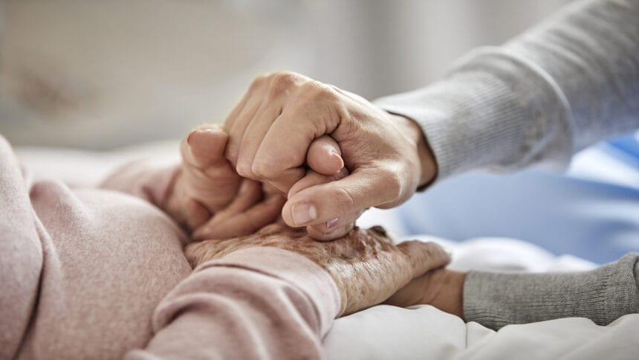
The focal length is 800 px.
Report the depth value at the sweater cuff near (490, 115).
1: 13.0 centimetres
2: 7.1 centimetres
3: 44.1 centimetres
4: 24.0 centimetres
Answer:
3
